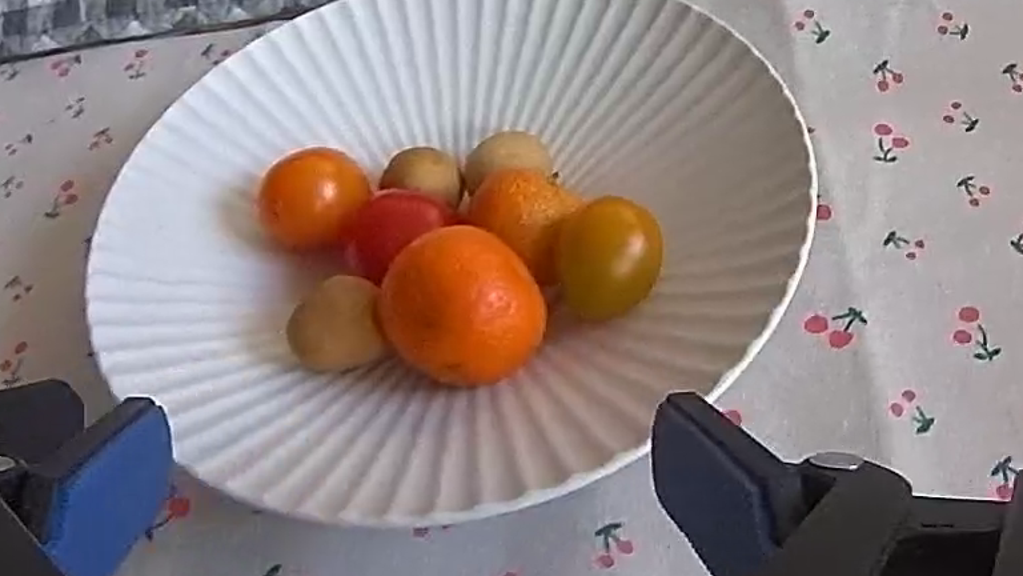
Query: Real dimensions only: which is smaller, the white ribbed plate at (652,103) or the yellow-green tomato at (608,242)?
Result: yellow-green tomato
Query: Relative to the photo, should the white ribbed plate at (652,103) be pushed down or up so it arrives at the yellow-green tomato at (608,242)?
Result: down
